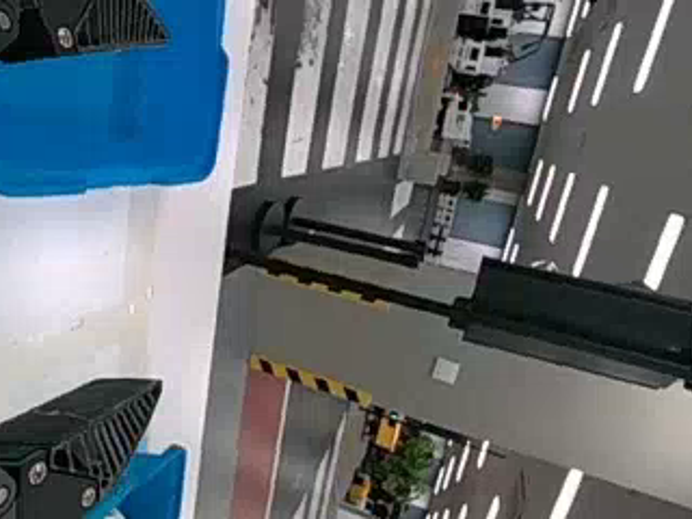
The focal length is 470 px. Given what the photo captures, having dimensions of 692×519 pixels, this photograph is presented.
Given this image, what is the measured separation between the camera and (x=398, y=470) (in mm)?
10492

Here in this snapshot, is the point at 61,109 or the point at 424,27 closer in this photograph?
the point at 61,109

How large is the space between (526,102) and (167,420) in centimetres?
1240.5

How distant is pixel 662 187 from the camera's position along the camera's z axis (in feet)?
13.95

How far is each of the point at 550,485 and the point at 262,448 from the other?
9.908 feet

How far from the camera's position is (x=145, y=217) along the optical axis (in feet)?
1.60

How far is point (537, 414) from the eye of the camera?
8.124 ft

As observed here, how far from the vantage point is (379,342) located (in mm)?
2635

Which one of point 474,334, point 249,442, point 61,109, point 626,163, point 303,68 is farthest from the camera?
point 626,163

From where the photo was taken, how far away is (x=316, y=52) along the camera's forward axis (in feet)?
9.14

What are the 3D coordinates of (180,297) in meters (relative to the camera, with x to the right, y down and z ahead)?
(-0.212, 0.048, 0.590)

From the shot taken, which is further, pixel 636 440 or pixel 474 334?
pixel 636 440

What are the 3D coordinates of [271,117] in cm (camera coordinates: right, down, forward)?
(-38.9, -73.6, 241.1)

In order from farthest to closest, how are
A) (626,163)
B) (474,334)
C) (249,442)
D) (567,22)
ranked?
(567,22) > (626,163) > (249,442) > (474,334)

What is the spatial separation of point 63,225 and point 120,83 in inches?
5.32

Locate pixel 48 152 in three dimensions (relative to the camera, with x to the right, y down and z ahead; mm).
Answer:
(-202, -73, 309)

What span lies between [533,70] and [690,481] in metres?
10.71

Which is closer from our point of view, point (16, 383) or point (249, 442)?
point (16, 383)

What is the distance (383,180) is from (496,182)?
7969 millimetres

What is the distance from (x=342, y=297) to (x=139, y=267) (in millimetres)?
2157

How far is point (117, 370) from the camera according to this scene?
502 millimetres

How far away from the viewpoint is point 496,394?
251.4 cm

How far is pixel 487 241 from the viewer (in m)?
12.97
